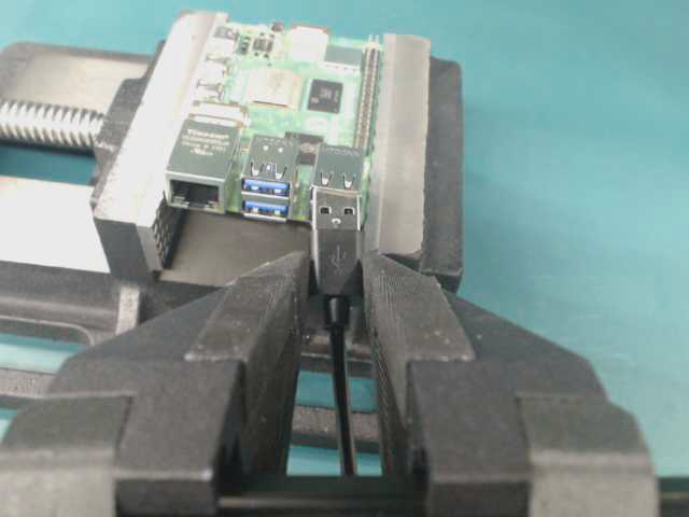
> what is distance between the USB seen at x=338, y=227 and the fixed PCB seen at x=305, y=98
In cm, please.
I'd say 7.2 centimeters.
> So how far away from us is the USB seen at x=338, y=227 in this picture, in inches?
Roughly 6.7 inches.
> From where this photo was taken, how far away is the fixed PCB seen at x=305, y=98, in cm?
About 22.5 centimeters from the camera.
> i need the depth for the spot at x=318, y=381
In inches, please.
Around 8.8 inches.
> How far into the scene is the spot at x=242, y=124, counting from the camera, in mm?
Its depth is about 210 millimeters.
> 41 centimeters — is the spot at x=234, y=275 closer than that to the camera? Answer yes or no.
Yes.
